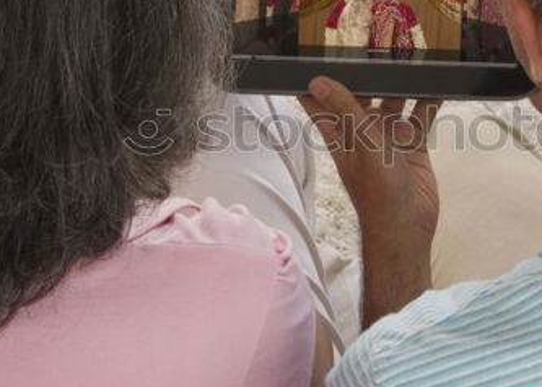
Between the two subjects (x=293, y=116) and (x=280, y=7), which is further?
(x=293, y=116)

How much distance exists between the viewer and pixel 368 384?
2.96ft

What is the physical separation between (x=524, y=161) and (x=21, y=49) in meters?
0.85

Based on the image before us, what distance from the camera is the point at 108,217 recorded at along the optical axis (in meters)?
0.95

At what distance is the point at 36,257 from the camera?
939 mm

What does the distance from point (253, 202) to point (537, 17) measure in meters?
0.51

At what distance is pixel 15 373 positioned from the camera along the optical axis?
0.93 m

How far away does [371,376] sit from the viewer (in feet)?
2.95

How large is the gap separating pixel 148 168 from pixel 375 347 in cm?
21

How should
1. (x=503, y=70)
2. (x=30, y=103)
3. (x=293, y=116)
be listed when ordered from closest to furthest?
(x=30, y=103), (x=503, y=70), (x=293, y=116)

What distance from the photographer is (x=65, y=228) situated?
94 cm

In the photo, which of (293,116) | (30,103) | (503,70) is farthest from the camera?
(293,116)

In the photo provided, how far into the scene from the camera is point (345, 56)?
1.34 m

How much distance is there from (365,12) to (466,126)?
365 millimetres

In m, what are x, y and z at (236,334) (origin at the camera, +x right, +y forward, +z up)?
(-0.02, 0.95, -0.10)

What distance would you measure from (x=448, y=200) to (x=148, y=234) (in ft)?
2.05

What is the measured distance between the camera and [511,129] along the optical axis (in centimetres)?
168

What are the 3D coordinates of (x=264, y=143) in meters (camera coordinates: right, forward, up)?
(-0.01, 1.47, 0.05)

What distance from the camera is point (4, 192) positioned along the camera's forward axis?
918 mm

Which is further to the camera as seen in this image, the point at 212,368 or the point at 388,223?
the point at 388,223

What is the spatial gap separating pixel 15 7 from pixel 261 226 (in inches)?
10.2

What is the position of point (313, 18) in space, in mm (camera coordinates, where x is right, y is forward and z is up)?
(42, 1364, 173)
